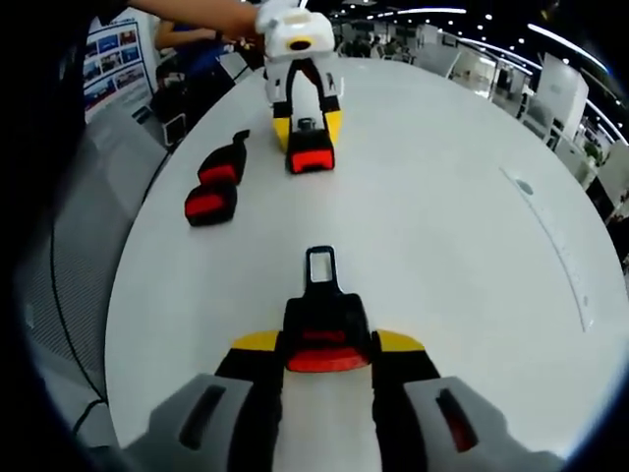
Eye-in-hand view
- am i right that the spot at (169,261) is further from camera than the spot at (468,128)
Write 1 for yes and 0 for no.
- 0
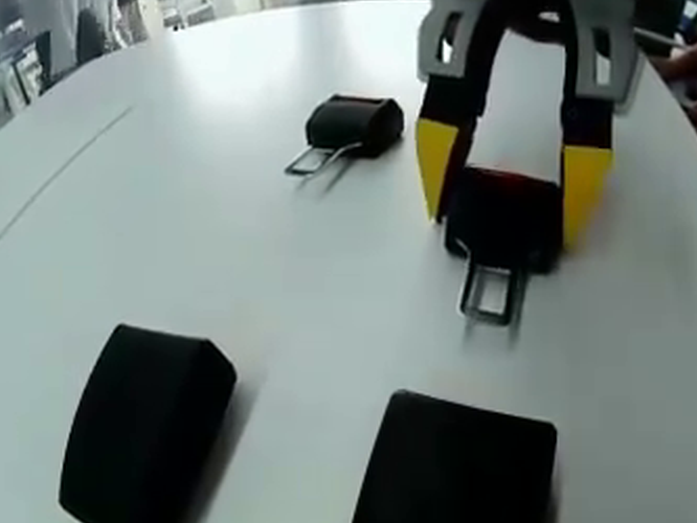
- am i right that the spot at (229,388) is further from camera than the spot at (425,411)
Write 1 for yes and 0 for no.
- 1
